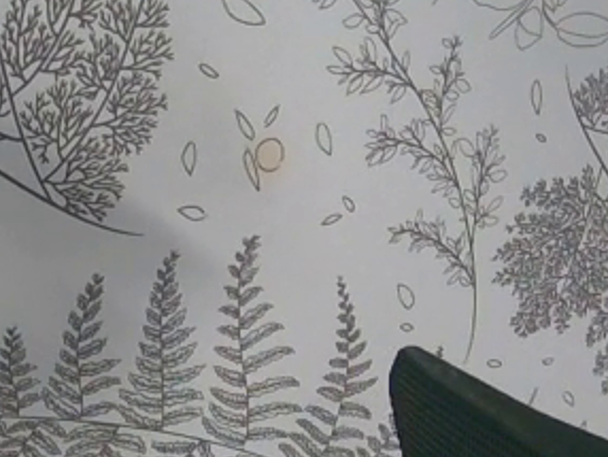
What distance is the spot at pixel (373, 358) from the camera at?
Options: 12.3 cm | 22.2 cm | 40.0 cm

22.2 cm

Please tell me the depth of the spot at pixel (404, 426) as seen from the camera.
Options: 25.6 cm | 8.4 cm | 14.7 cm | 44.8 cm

14.7 cm

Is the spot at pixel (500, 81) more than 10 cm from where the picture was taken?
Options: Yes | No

Yes

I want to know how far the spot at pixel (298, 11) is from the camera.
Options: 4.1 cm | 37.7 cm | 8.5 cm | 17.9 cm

17.9 cm

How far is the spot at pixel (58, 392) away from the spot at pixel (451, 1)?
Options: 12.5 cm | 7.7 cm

12.5 cm

